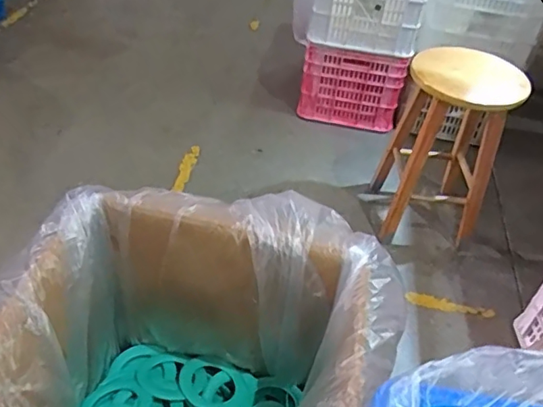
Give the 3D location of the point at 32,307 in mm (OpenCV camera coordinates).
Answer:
(-259, 113, 577)

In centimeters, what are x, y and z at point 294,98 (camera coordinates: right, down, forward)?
(8.6, -39.9, 203.2)

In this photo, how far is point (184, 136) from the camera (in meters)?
1.787

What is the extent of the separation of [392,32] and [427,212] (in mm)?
571

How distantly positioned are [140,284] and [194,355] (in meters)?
0.161

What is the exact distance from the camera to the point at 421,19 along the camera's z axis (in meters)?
1.620

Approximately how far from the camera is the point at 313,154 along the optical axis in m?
1.747

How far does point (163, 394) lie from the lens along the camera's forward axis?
2.656ft

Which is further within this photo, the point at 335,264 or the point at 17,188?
the point at 17,188

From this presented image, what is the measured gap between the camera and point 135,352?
2.894 ft

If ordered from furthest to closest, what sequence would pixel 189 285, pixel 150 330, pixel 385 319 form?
pixel 150 330, pixel 189 285, pixel 385 319

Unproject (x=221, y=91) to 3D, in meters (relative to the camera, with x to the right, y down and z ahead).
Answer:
(-0.178, -0.401, 1.910)

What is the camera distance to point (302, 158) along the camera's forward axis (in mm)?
1734

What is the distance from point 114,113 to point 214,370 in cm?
122.4

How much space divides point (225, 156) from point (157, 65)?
0.428 m

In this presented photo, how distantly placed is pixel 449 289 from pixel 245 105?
0.939m

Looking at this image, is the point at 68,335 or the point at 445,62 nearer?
the point at 68,335

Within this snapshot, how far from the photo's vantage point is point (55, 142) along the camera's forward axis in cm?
178.5

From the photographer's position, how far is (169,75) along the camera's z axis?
185.6 centimetres

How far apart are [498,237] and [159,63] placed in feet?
4.113

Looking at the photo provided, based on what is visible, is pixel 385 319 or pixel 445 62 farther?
pixel 445 62

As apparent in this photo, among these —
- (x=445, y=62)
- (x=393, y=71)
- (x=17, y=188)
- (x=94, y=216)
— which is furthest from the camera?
(x=393, y=71)

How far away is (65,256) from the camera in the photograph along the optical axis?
626mm
